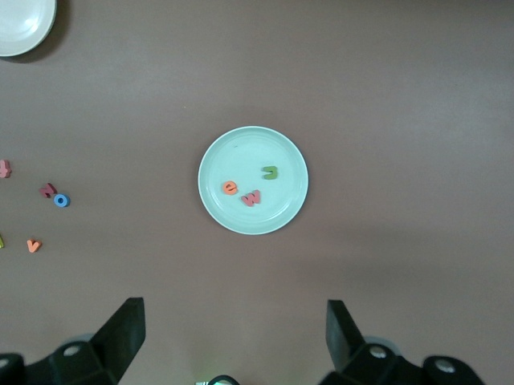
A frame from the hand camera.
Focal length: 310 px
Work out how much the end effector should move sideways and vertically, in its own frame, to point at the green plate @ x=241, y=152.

left 18 mm, up 87 mm

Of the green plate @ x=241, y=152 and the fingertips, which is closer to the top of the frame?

the green plate @ x=241, y=152

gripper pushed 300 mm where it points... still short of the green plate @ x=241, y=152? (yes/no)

yes

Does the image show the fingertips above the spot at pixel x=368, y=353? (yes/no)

yes

